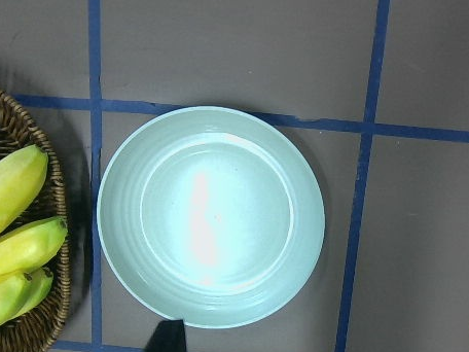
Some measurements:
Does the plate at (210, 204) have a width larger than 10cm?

Yes.

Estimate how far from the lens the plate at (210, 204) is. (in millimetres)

432mm.

